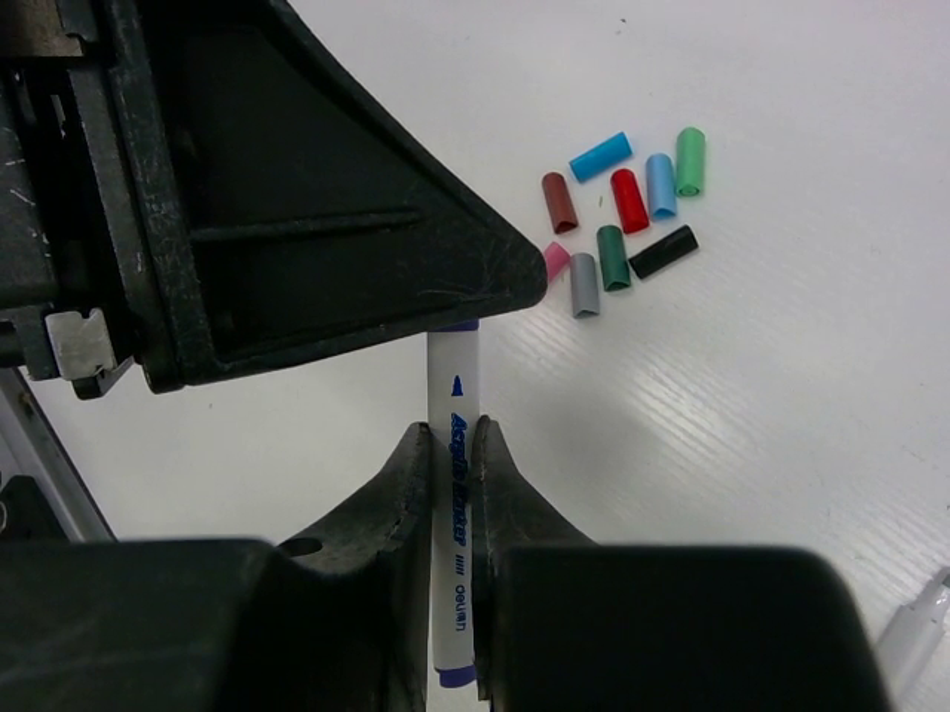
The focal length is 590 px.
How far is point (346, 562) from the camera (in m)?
0.065
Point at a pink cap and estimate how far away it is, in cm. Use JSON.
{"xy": [558, 255], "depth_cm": 28.9}
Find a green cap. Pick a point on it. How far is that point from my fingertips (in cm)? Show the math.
Where the fingertips would meet: pixel (457, 436), depth ≈ 14.9 cm
Green cap: pixel (690, 144), depth ≈ 27.1 cm
Ahead = object depth − fingertip depth = 27.1 − 14.9 = 12.2 cm
Right of the fingertips ≈ 10.4 cm
Down from the fingertips ≈ -12.0 cm
Total distance = √(ahead² + right² + down²) = √(12.2² + 10.4² + (-12.0)²) = 20.0 cm
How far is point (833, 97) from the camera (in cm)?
25.9
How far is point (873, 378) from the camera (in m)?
0.228
